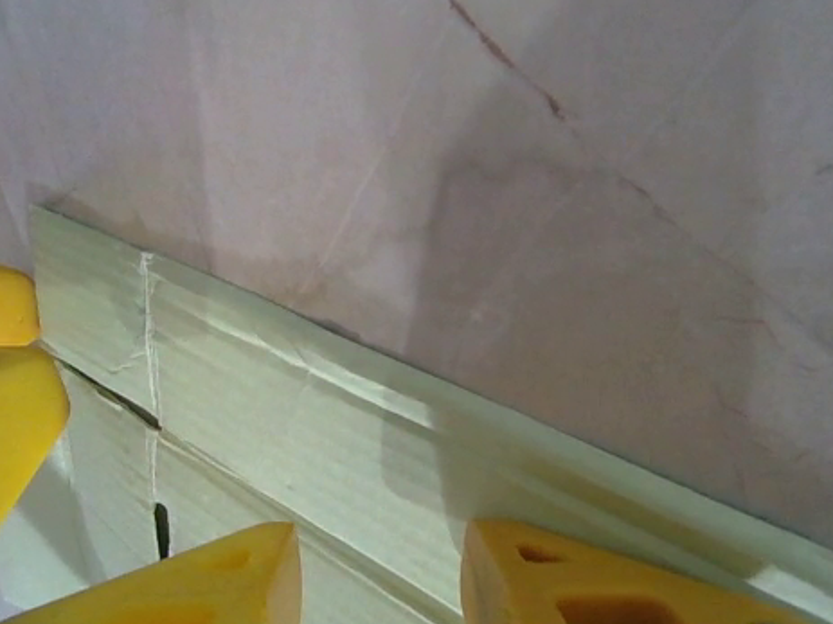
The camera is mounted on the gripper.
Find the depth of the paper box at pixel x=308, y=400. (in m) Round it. 0.11
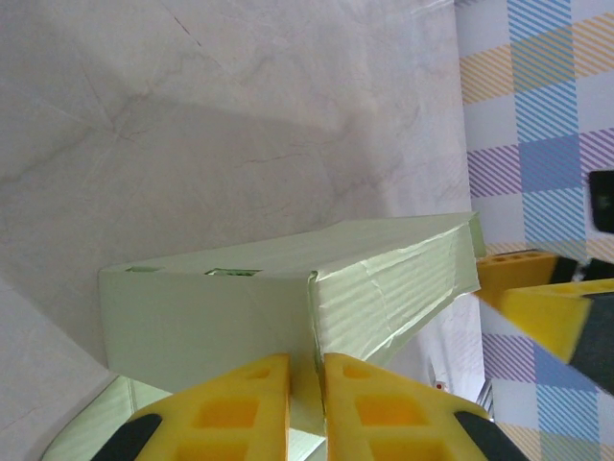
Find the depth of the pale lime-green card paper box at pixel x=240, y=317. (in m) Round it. 0.10
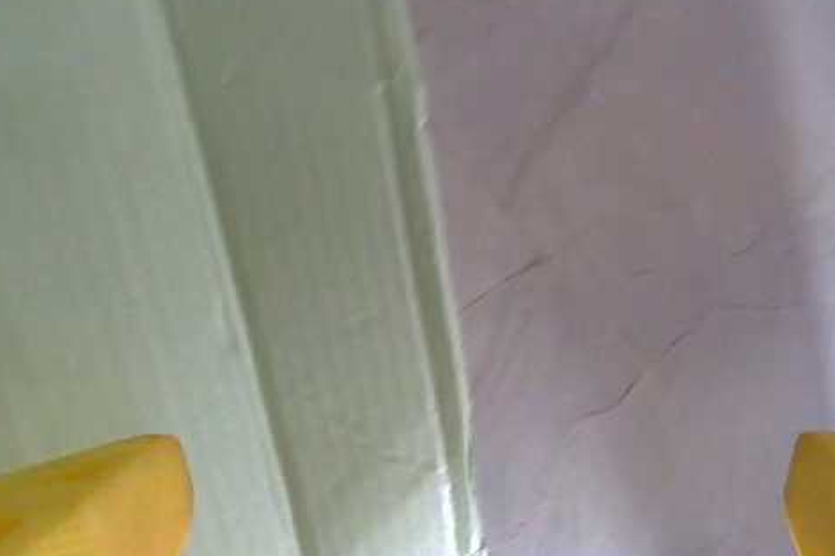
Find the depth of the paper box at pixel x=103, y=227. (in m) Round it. 0.10
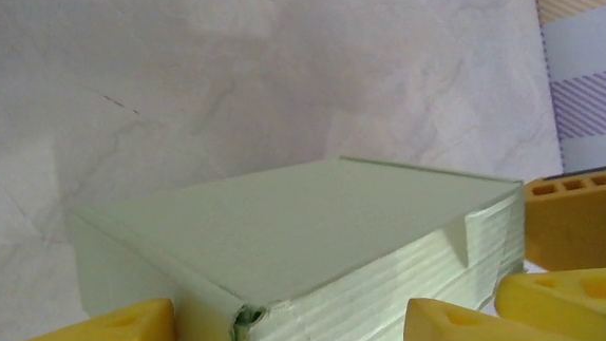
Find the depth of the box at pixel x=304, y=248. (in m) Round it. 0.11
